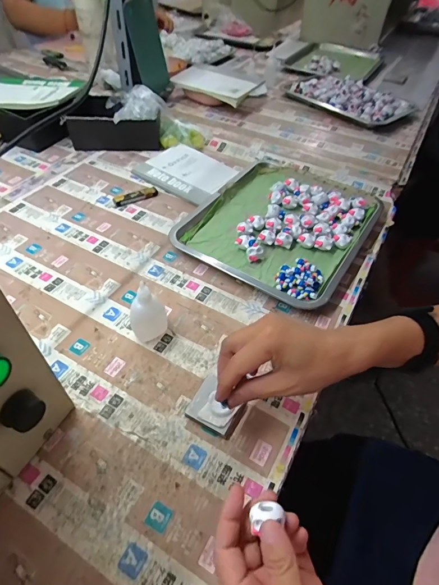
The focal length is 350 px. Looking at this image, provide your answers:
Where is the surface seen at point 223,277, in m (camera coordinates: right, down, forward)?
(0.006, -0.022, 0.512)

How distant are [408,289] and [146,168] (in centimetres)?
126.5

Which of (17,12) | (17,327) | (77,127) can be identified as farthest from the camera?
(17,12)

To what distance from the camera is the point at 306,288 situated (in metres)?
0.490

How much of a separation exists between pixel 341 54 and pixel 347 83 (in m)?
0.280

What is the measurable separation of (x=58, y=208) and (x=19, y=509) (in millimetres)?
462

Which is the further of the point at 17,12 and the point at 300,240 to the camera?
the point at 17,12

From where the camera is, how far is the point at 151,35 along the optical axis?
71.6cm

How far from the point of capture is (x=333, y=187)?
0.621 meters

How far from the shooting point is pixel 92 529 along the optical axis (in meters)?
0.308

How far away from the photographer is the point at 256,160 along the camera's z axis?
0.705 m

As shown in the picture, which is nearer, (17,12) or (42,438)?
(42,438)

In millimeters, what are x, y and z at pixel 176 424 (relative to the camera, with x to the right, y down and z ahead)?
(-45, 140, 373)

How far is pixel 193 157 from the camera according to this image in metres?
0.711

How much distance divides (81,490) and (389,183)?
25.63 inches

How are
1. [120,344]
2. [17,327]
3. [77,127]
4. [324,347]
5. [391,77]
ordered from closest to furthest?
[17,327], [324,347], [120,344], [77,127], [391,77]

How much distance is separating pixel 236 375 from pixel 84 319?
245mm

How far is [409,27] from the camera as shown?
3.579 ft

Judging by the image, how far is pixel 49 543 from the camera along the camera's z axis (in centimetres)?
30.2

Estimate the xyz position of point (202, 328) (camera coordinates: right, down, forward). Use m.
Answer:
(-0.022, 0.046, 0.459)

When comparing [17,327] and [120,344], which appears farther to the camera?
[120,344]

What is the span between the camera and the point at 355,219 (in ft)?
1.853

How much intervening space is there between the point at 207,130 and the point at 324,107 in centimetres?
26.2
